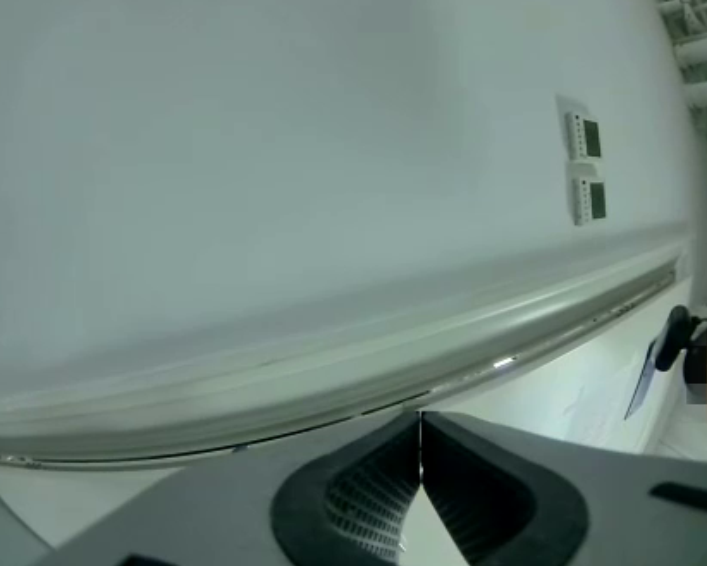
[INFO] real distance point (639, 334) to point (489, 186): 19 in
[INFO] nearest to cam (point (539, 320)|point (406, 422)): point (406, 422)
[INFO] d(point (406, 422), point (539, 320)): 14 in
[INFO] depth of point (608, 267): 13 in
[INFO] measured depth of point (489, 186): 12 in
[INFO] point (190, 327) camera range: 12 in
